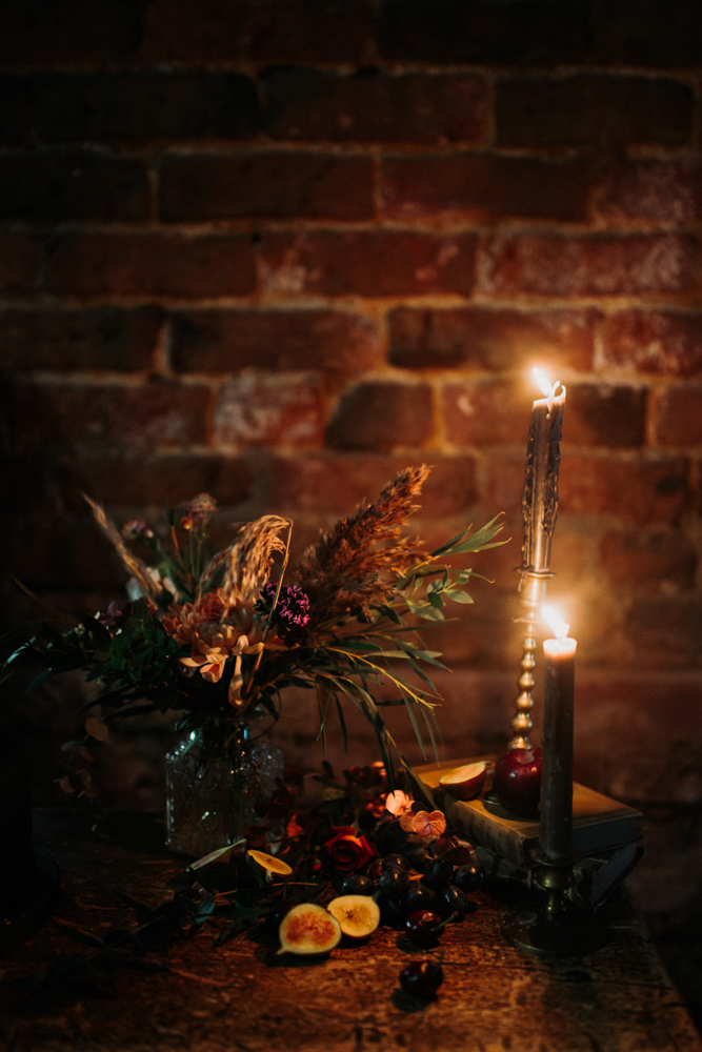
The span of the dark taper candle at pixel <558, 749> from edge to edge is 2.1 centimeters.
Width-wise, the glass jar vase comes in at 9.0 centimeters.
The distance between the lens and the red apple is 80.5 centimeters.
